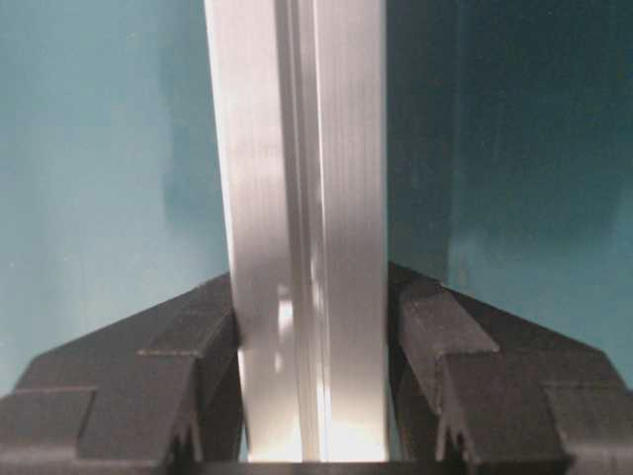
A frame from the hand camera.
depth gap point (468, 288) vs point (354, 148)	6.7 cm
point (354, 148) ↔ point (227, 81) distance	2.4 cm
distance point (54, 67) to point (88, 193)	3.4 cm
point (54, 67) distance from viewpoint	16.4 cm
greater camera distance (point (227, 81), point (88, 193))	Point (88, 193)
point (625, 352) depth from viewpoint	18.5 cm
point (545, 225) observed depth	17.1 cm
